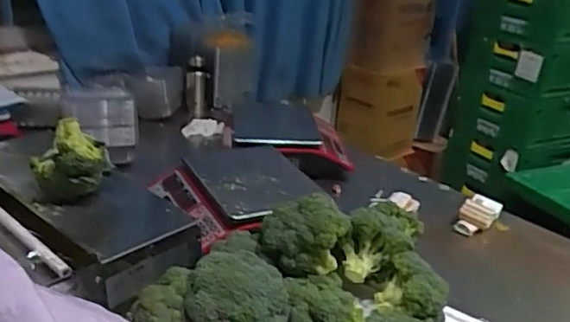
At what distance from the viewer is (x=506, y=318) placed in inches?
37.87

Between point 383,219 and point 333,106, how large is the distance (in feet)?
5.599

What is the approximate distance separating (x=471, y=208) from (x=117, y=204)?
2.413ft

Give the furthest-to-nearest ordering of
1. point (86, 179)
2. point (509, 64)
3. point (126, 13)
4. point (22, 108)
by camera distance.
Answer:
point (509, 64) → point (126, 13) → point (22, 108) → point (86, 179)

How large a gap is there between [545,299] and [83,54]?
1.375m

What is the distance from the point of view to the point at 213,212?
1047mm

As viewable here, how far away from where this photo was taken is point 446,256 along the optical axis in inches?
46.30

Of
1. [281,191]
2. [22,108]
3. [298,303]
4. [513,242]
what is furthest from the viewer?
[22,108]

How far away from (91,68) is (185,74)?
27.5 centimetres

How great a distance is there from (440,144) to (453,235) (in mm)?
1470

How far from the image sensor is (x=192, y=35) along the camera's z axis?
5.693ft

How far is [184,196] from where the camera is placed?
3.802 ft

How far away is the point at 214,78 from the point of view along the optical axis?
1744 millimetres

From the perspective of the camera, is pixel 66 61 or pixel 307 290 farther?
pixel 66 61

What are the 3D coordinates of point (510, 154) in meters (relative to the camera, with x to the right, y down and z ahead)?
(0.857, -0.025, 2.178)

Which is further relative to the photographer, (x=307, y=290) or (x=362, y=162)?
(x=362, y=162)

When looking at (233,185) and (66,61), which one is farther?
(66,61)

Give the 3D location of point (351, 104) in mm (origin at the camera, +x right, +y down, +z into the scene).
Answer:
(286, -242, 2454)

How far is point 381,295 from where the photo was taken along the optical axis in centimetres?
88.3

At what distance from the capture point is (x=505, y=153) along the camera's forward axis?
218.1 cm

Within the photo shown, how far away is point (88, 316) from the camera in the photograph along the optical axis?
216 mm

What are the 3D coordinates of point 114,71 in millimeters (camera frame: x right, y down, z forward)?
(-496, -260, 1668)

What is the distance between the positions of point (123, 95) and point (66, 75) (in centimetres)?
42.3
